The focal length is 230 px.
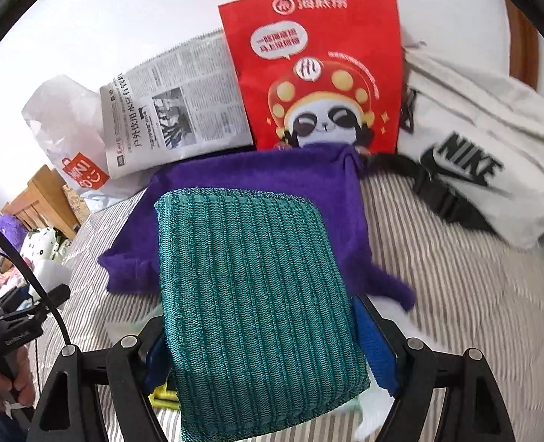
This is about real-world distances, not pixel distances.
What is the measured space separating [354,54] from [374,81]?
0.153 ft

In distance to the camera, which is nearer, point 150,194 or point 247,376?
point 247,376

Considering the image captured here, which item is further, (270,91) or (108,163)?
(108,163)

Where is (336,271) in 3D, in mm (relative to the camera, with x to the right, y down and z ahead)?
(31, 24, 108)

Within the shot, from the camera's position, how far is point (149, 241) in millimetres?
310

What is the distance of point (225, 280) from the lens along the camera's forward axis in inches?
3.42

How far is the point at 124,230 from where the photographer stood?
30.1 centimetres

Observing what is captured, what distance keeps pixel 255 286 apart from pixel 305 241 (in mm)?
35

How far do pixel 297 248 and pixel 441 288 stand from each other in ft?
0.64

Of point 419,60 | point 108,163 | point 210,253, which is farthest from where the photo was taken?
point 108,163

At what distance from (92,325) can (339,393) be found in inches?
13.51

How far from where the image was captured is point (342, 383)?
0.260 ft

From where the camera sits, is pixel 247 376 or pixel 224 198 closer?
pixel 247 376

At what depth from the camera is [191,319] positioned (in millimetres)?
75

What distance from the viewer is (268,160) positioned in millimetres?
349

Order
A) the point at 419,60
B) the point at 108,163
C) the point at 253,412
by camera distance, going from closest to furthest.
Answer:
the point at 253,412 < the point at 419,60 < the point at 108,163

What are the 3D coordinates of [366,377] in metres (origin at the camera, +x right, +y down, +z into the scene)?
(0.045, 0.074, 0.085)

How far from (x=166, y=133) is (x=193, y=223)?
0.33m

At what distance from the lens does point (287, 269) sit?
0.10 m

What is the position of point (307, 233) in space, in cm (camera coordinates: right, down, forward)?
(1.7, 0.6, 11.3)

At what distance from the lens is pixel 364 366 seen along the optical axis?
3.42 inches

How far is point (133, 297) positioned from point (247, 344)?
10.25 inches

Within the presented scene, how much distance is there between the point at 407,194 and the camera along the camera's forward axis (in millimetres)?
283
